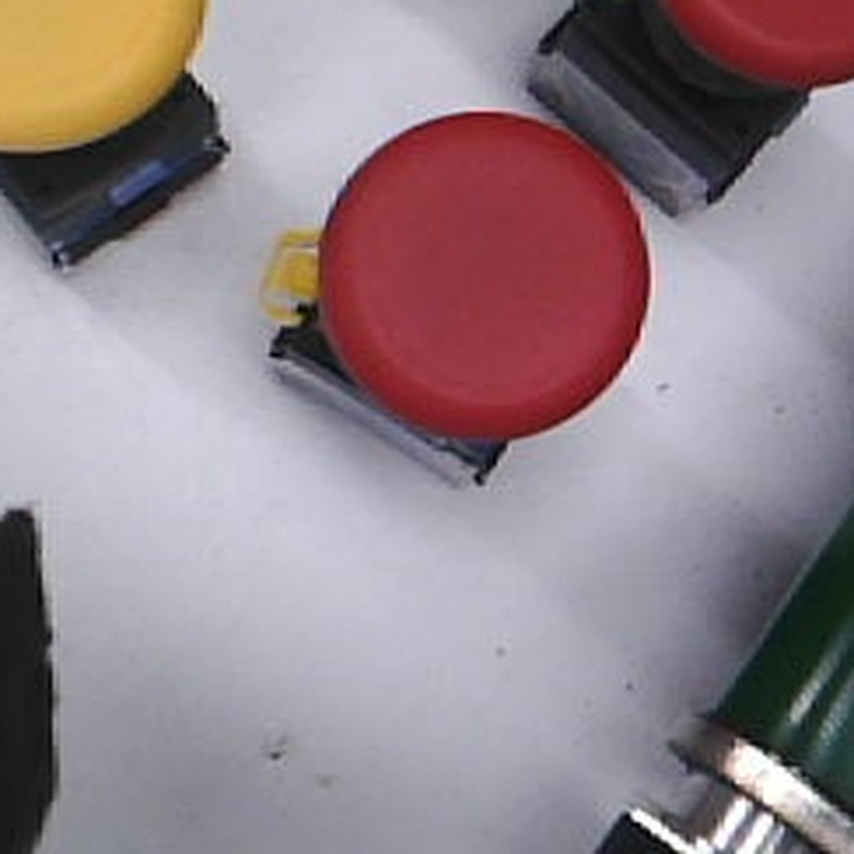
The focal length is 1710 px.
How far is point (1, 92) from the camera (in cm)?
18.5
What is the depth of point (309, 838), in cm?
24.8
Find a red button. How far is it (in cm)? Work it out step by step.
Position in the image: (484, 264)
Edge pixels: (367, 161), (597, 391)
Apparent size = √((597 - 367)² + (391 - 161)²) = 325 px
True size ≈ 3.7 cm
Distance from the camera = focal length · true size / apparent size = 1710 · 3.7 / 325 = 19.5 cm
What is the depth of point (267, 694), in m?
0.251
